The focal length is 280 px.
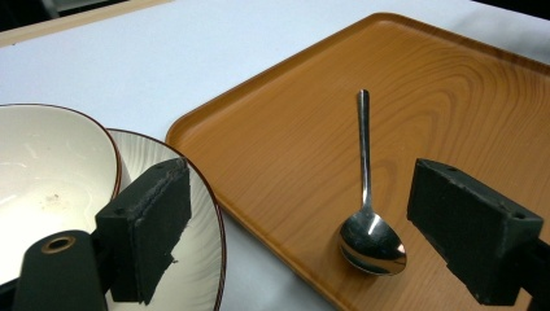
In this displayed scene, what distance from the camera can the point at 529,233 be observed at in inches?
2.48

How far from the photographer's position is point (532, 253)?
0.063m

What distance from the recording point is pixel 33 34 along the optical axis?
35.4 centimetres

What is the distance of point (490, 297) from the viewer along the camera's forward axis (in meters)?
0.068

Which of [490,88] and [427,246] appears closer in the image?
[427,246]

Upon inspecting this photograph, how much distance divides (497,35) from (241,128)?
41.2 centimetres

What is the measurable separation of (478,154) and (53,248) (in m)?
0.276

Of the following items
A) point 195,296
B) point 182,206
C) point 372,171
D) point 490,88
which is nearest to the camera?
point 182,206

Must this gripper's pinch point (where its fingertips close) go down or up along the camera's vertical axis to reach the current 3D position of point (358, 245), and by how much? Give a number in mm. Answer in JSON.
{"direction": "down", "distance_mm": 41}

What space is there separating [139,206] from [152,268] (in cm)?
1.7

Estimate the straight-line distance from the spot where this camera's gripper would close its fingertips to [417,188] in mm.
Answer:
43

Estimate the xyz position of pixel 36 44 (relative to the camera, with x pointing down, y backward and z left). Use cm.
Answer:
(-12.4, -31.2, 26.6)

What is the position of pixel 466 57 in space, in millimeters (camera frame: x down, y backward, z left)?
(-122, -346, -237)

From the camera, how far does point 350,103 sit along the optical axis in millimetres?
268

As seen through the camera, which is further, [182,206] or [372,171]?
[372,171]

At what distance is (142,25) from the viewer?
0.358m

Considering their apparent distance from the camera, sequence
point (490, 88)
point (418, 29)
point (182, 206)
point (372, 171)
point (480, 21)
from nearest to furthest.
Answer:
1. point (182, 206)
2. point (372, 171)
3. point (490, 88)
4. point (418, 29)
5. point (480, 21)

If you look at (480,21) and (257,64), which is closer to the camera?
(257,64)

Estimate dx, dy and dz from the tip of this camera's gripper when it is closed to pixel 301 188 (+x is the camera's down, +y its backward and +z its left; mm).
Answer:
(16, -85, -9)

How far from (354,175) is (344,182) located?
0.011 meters

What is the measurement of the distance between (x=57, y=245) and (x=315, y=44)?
1.033 ft

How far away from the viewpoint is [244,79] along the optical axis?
0.956 feet

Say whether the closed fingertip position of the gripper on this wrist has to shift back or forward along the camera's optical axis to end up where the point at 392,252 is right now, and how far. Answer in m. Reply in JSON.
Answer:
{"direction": "forward", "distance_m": 0.033}

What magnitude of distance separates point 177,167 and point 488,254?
87 millimetres

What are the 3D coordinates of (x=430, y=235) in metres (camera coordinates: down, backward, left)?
(0.025, -0.089, -0.049)

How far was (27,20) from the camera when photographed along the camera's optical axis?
1.274 meters

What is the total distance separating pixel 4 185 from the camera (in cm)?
13.9
